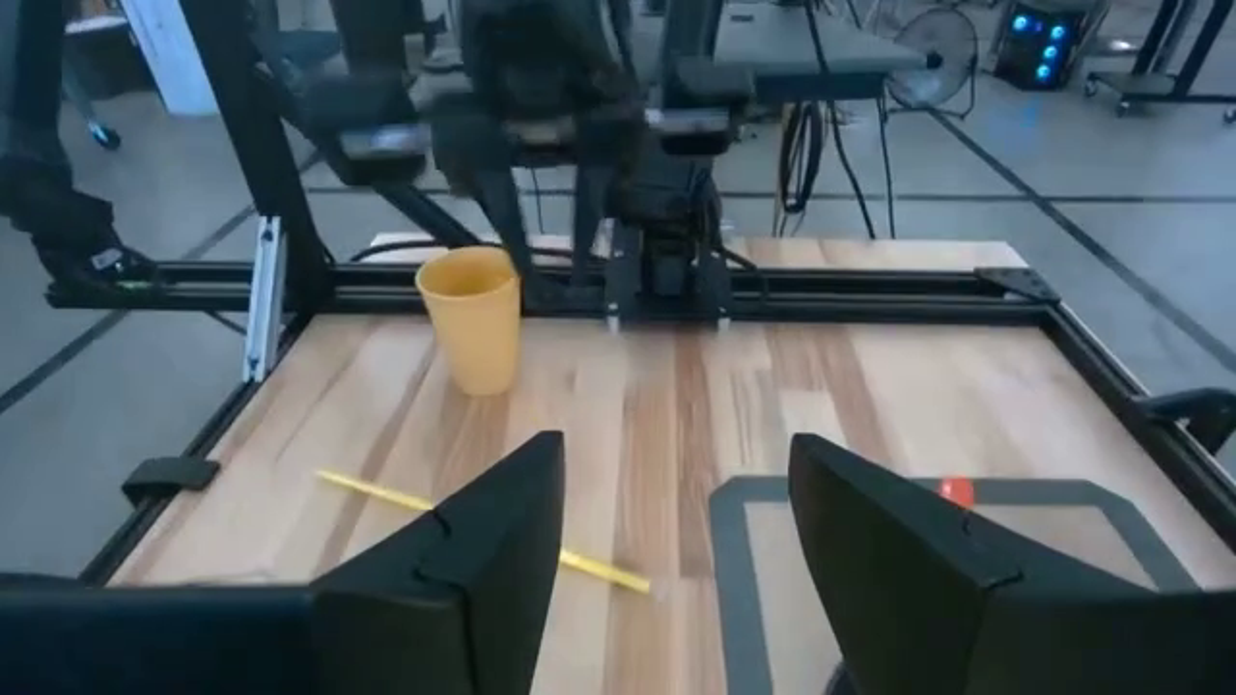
Q: Check the length of the yellow cup at pixel (x=466, y=280). I need it in inches. Reply in plain English.
A: Judging from the image, the yellow cup at pixel (x=466, y=280) is about 4.9 inches long.
Q: How wide is the yellow cup at pixel (x=466, y=280) where the fingers would close on it? I need it in inches. Reply in plain English.
A: The true width of the yellow cup at pixel (x=466, y=280) is 2.7 inches.
Q: For this image, determine the depth of the yellow stick at pixel (x=582, y=562). I need it in inches. Reply in plain English.
A: The yellow stick at pixel (x=582, y=562) lies at roughly 15.8 inches from the camera.
Q: How far back from the lens is the yellow cup at pixel (x=466, y=280)? I need it in inches. Reply in plain English.
A: The camera is separated from the yellow cup at pixel (x=466, y=280) by 20.4 inches.
